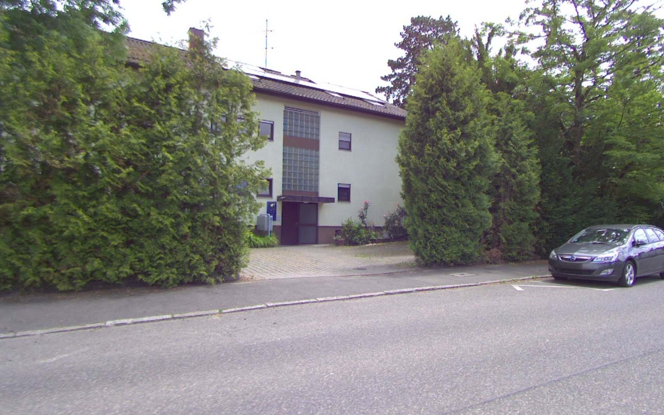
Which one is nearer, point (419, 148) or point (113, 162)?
point (113, 162)

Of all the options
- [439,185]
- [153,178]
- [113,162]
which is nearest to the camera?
[113,162]

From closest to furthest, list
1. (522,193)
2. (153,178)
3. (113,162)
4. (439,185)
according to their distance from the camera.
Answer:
(113,162) < (153,178) < (439,185) < (522,193)

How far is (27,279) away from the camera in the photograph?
7.09 meters

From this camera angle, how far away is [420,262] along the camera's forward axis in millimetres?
12101

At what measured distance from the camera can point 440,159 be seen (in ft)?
37.9

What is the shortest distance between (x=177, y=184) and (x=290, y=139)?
12.0 meters

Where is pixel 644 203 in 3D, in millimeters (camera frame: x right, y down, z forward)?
(15571, -178, 19225)

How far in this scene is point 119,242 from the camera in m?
7.93

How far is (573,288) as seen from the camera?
8.69m

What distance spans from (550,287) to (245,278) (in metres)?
7.09

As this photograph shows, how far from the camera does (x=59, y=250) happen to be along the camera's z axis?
7288mm

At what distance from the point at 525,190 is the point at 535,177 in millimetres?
1426

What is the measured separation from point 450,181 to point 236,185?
6454mm

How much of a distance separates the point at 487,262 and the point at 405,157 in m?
4.48

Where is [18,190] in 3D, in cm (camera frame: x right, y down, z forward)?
(-564, -29, 708)

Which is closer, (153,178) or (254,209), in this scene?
(153,178)

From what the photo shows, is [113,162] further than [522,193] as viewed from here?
No

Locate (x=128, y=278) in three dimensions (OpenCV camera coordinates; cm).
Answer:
(-418, 141, 802)

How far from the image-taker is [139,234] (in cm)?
807

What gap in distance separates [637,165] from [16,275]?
20.8 metres

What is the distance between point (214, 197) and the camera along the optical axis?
8868 mm

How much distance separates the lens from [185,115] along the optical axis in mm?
8685
